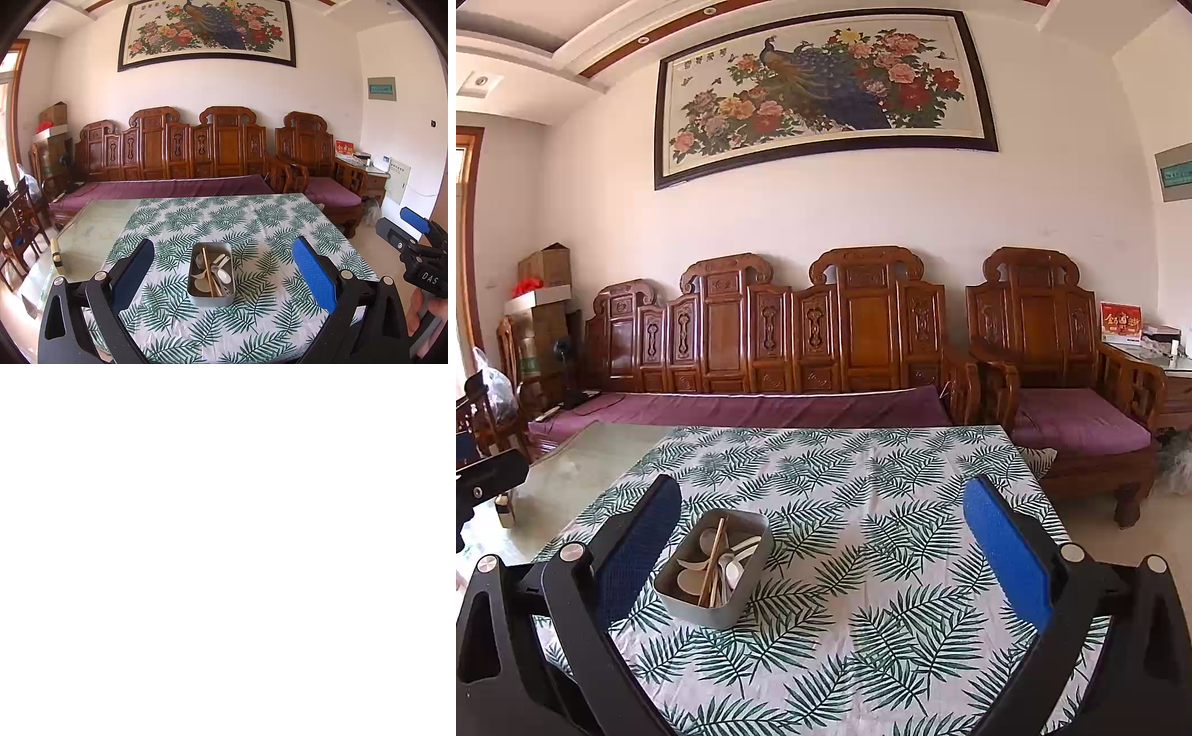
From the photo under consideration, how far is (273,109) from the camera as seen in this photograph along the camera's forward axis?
4.908 ft

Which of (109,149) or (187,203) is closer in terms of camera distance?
(187,203)

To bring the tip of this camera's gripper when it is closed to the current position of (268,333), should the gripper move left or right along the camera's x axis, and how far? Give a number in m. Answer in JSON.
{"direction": "right", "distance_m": 0.107}

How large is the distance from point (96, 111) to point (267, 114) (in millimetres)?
1817

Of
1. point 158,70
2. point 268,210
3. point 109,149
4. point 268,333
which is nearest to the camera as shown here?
point 268,333

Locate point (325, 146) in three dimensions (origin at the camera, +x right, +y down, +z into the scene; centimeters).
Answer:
(109.3, -47.3, 156.5)

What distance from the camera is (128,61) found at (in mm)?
1170

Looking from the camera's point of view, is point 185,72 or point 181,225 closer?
point 181,225

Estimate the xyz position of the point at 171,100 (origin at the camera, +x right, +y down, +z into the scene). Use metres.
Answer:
(-0.489, -0.846, 1.410)

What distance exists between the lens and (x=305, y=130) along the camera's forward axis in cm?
152.8

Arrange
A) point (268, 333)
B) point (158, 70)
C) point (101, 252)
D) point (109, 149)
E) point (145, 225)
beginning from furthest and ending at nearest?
point (109, 149)
point (158, 70)
point (145, 225)
point (101, 252)
point (268, 333)

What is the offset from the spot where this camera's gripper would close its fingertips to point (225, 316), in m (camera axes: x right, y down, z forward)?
(0.005, 0.281, 0.218)

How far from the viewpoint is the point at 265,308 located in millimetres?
365

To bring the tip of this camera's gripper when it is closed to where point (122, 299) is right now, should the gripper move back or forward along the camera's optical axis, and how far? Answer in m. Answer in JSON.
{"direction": "back", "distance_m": 0.065}

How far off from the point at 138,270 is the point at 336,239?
0.742 m

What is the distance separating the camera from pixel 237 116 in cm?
147.3

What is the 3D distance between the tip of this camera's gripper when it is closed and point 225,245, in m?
0.434

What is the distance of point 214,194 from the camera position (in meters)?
1.238

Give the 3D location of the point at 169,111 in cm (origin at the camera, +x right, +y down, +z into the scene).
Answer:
(-49.7, -72.8, 141.5)

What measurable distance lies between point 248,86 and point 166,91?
2.537ft

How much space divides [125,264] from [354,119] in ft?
7.791

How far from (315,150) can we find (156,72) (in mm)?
1767

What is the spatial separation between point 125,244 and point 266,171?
4.184 ft

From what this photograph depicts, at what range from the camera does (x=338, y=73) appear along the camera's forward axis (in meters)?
1.310

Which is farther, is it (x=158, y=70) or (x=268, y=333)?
(x=158, y=70)

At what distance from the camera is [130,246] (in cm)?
56.7

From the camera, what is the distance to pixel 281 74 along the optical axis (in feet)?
4.432
